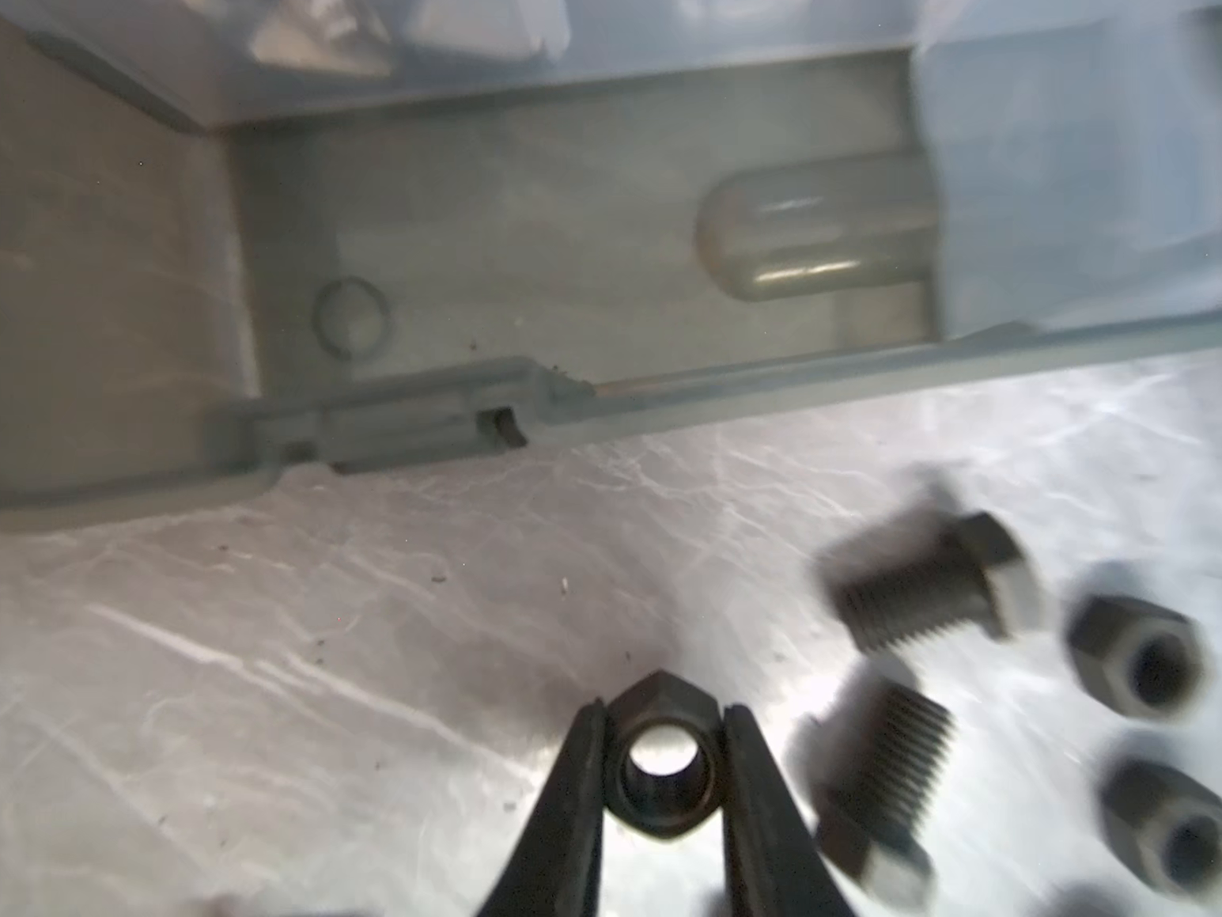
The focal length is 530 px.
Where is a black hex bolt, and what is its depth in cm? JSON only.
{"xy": [971, 582], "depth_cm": 9.8}
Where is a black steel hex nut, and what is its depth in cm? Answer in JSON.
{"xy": [1135, 648], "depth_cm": 10.6}
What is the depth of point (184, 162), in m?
0.106
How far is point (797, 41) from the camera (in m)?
0.102
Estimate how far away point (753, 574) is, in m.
0.114
